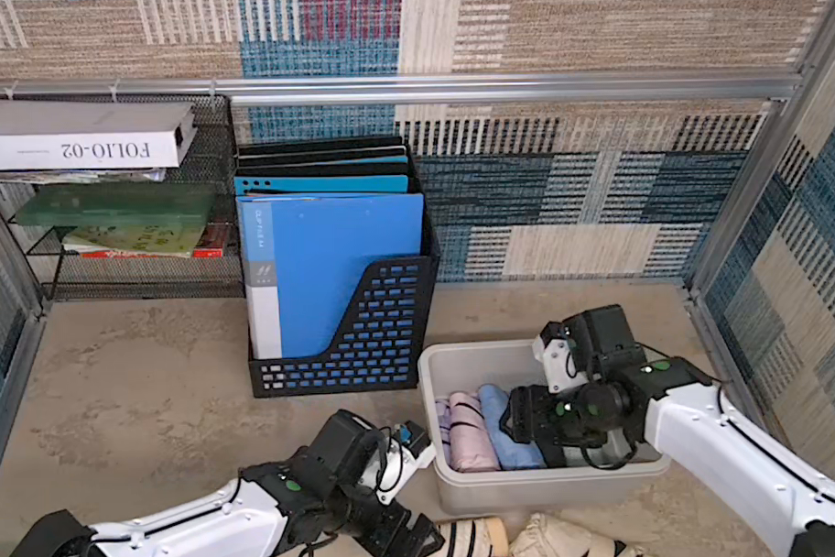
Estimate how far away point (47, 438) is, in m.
1.045
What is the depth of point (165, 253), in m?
0.995
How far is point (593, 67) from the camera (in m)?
0.961
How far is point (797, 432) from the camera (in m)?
1.027
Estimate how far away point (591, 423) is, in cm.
73.9
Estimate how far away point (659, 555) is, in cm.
90.8
